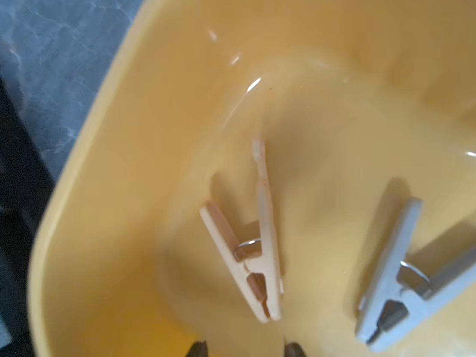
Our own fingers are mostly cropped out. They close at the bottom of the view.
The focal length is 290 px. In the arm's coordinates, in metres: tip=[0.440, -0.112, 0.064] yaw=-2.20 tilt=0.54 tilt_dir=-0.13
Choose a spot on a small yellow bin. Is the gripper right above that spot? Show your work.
Small yellow bin: at (66, 200)
Where the gripper would land: (272, 313)
Gap right in the picture ≈ -0.064 m
Gap up in the picture ≈ 0.047 m
Picture right, in the arm's axes = (cos(yaw), sin(yaw)) = (cos(-2.20), sin(-2.20)) = (-0.589, -0.808)
Picture up, in the arm's axes = (-sin(yaw), cos(yaw)) = (0.808, -0.589)
Move = gap right × picture right + gap up × picture up = -0.064 × (-0.589, -0.808) + 0.047 × (0.808, -0.589) = (0.076, 0.024) m
New position = tip + move = (0.440, -0.112) + (0.076, 0.024) = (0.516, -0.088) m
Distance to move = √(0.076² + 0.024²) = 0.080 m
Lined up (within 0.02 m)? 0.080 ≥ 0.02, so no
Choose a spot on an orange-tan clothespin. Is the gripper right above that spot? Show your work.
Orange-tan clothespin: at (253, 255)
Where the gripper would land: (272, 313)
Gap right in the picture ≈ -0.010 m
Gap up in the picture ≈ 0.024 m
Picture right, in the arm's axes = (cos(yaw), sin(yaw)) = (cos(-2.20), sin(-2.20)) = (-0.589, -0.808)
Picture up, in the arm's axes = (-sin(yaw), cos(yaw)) = (0.808, -0.589)
Move = gap right × picture right + gap up × picture up = -0.010 × (-0.589, -0.808) + 0.024 × (0.808, -0.589) = (0.025, -0.006) m
New position = tip + move = (0.440, -0.112) + (0.025, -0.006) = (0.465, -0.118) m
Distance to move = √(0.025² + (-0.006)²) = 0.026 m
Lined up (within 0.02 m)? 0.026 ≥ 0.02, so no
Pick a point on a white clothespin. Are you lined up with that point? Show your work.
White clothespin: at (427, 276)
Where the gripper would land: (272, 313)
Gap right in the picture ≈ 0.064 m
Gap up in the picture ≈ 0.019 m
Picture right, in the arm's axes = (cos(yaw), sin(yaw)) = (cos(-2.20), sin(-2.20)) = (-0.589, -0.808)
Picture up, in the arm's axes = (-sin(yaw), cos(yaw)) = (0.808, -0.589)
Move = gap right × picture right + gap up × picture up = 0.064 × (-0.589, -0.808) + 0.019 × (0.808, -0.589) = (-0.022, -0.063) m
New position = tip + move = (0.440, -0.112) + (-0.022, -0.063) = (0.418, -0.175) m
Distance to move = √((-0.022)² + (-0.063)²) = 0.067 m
Lined up (within 0.02 m)? 0.067 ≥ 0.02, so no
